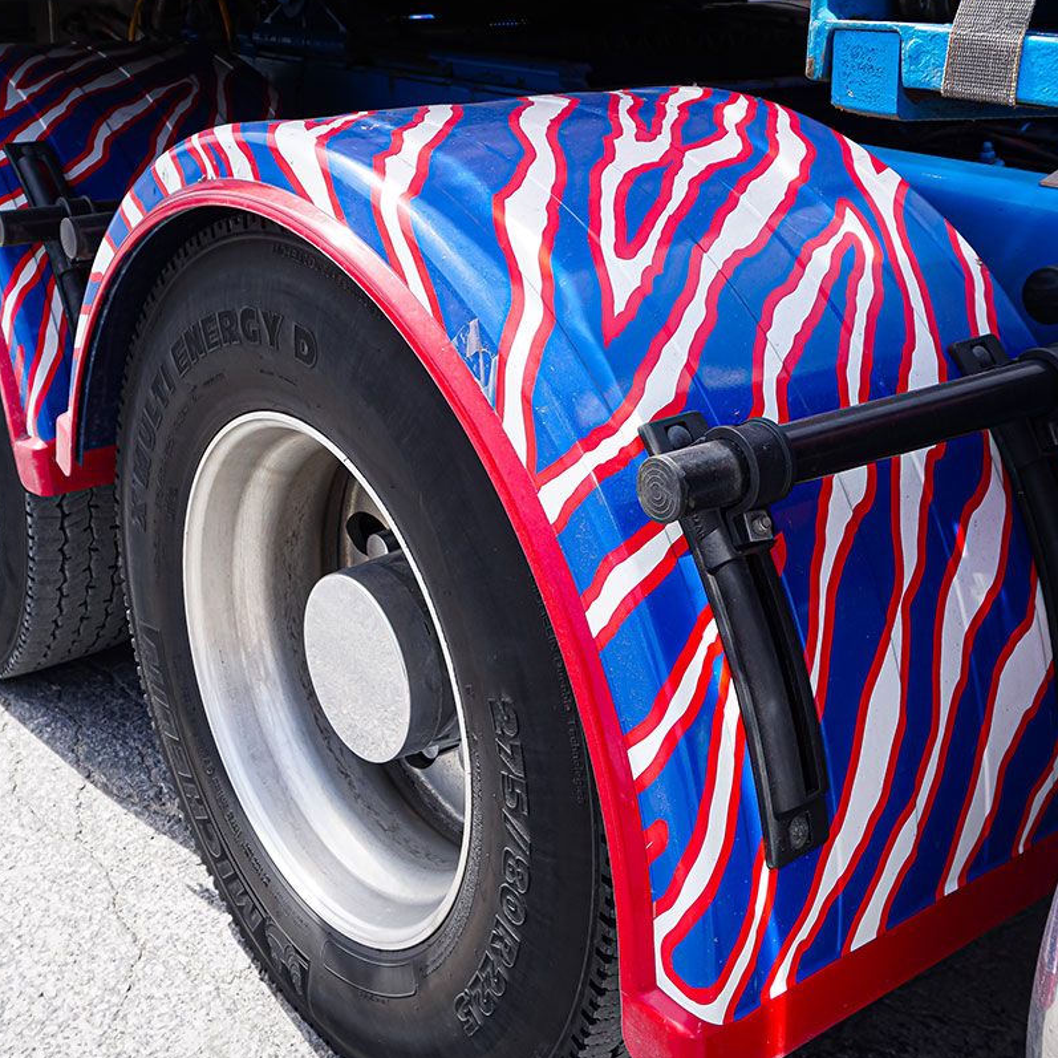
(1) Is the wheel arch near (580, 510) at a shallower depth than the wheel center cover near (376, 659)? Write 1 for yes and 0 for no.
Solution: 1
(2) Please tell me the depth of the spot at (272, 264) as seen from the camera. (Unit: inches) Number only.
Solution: 90.1
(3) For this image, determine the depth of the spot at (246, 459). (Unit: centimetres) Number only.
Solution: 250.7
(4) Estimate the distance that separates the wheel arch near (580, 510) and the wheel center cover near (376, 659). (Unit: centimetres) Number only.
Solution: 50.2
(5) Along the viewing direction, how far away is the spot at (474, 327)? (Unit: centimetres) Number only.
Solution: 200.9
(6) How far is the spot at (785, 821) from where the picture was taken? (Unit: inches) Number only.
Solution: 76.8
